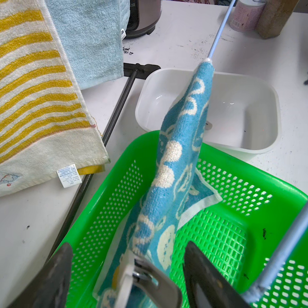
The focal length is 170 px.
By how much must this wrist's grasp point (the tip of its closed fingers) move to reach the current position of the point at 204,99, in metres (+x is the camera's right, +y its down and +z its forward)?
(0.055, -0.091, 0.055)

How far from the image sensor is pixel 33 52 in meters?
0.149

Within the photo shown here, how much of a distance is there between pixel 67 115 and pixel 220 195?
26.0 centimetres

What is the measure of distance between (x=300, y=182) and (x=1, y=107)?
1.526 ft

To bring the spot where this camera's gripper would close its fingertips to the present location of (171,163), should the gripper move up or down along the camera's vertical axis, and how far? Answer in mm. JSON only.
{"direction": "up", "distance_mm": 42}

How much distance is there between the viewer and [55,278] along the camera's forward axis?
0.225ft

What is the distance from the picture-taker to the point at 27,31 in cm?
13.4

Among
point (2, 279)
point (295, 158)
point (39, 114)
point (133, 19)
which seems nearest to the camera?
point (39, 114)

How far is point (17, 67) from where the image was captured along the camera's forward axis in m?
0.151

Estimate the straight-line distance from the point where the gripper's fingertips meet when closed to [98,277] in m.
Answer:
0.232

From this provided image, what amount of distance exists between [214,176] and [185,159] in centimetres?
14.6

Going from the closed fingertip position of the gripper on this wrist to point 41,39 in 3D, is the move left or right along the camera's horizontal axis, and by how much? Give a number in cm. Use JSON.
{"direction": "left", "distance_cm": 8.7}

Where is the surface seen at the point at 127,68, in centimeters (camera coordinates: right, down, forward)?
(-7.3, -21.3, 45.3)

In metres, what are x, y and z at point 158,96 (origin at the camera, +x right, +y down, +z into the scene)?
(0.008, -0.129, 0.423)

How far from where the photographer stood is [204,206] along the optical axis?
1.000 feet

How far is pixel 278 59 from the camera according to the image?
0.481 metres

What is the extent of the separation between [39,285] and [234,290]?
0.072 m

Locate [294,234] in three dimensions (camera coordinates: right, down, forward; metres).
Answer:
(0.059, 0.032, 0.085)

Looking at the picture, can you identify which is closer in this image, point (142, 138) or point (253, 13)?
point (142, 138)

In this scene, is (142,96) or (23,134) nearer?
(23,134)

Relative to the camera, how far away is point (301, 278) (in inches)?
8.87

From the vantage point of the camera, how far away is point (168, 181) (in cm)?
13.2

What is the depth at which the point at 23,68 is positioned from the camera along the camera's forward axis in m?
0.154

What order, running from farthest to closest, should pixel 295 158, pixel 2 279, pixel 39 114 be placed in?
pixel 295 158 > pixel 2 279 > pixel 39 114

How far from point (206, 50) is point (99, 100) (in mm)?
325

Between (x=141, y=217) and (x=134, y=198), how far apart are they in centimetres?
19.1

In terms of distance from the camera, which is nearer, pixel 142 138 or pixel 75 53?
pixel 142 138
